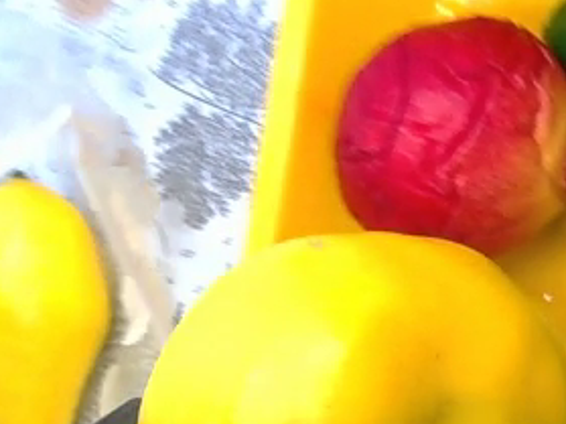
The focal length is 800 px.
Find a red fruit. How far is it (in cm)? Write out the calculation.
Location: (463, 147)
Edge pixels: (386, 45), (529, 237)
Size in the image = sqrt((529 - 386)^2 + (237 - 45)^2) = 239 px
Actual size: about 6.0 cm
Distance = focal length * actual size / size in the image = 800 * 6.0 / 239 = 20.1 cm
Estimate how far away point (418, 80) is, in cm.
19.1
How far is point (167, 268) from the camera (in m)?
0.326
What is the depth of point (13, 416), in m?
0.314
